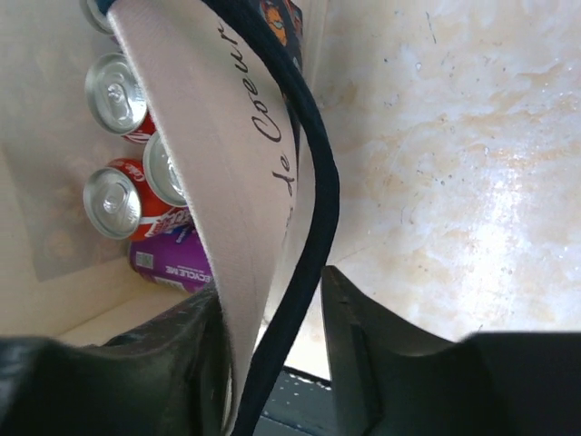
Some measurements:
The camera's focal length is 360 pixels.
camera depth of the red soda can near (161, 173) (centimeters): 24.3
